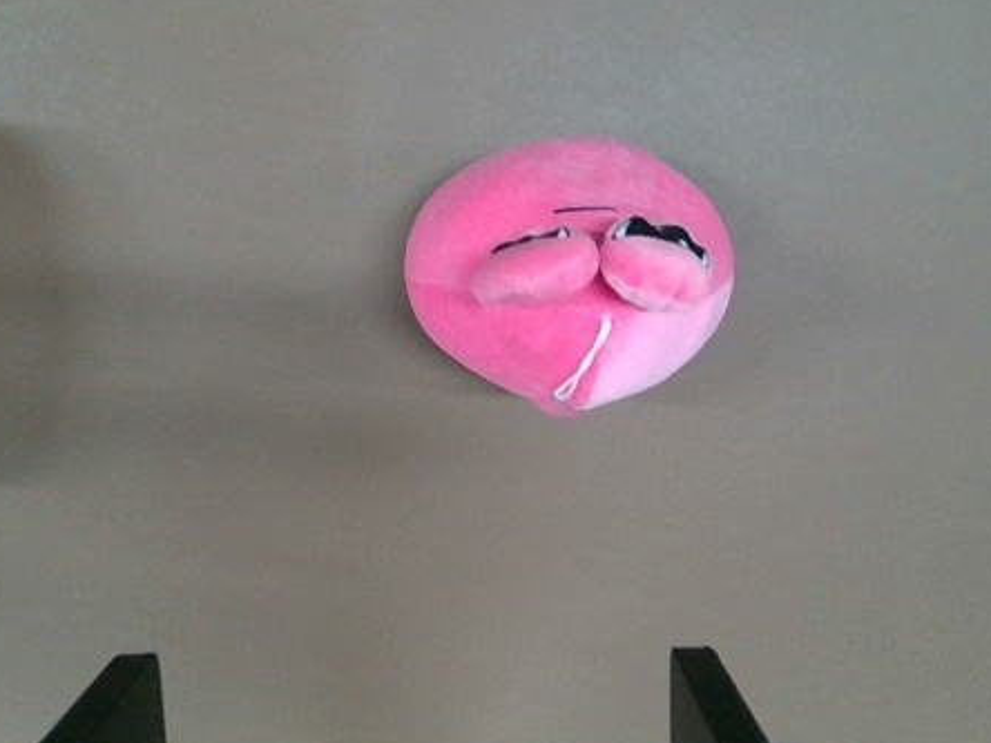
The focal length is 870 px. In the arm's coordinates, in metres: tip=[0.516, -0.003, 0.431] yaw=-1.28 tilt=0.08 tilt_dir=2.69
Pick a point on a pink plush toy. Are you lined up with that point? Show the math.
Pink plush toy: pixel (565, 264)
Where the gripper would land: (481, 356)
Offset right in the picture ≈ 0.043 m
Offset up in the picture ≈ 0.056 m
Picture right, in the arm's axes = (cos(yaw), sin(yaw)) = (cos(-1.28), sin(-1.28)) = (0.287, -0.958)
Picture up, in the arm's axes = (-sin(yaw), cos(yaw)) = (0.958, 0.287)
Move = offset right * picture right + offset up * picture up = 0.043 * (0.287, -0.958) + 0.056 * (0.958, 0.287) = (0.066, -0.025) m
Target = tip + move = (0.516, -0.003) + (0.066, -0.025) = (0.582, -0.028) m
Length of the move = sqrt(0.066^2 + (-0.025)^2) = 0.071 m
Lined up (within 0.02 m)? 0.071 >= 0.02, so no
